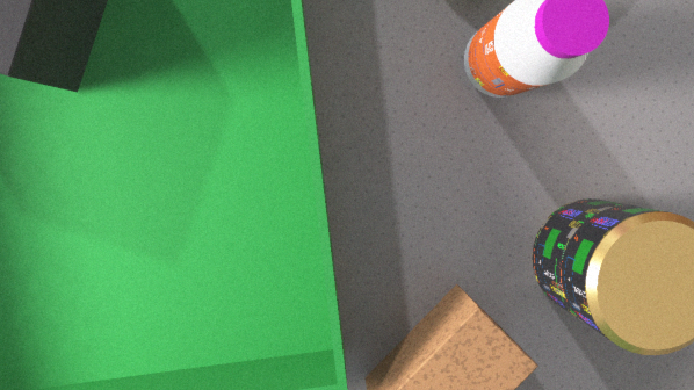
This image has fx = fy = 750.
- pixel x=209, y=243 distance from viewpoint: 0.465 meters.
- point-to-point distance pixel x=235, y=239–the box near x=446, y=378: 0.155 meters.
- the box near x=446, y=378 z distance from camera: 0.403 meters.
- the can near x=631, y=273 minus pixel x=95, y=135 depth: -0.097 meters.
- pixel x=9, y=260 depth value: 0.463 meters.
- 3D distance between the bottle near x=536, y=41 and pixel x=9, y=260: 0.332 meters.
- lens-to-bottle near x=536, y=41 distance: 0.337 meters.
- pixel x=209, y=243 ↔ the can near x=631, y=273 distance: 0.248 meters.
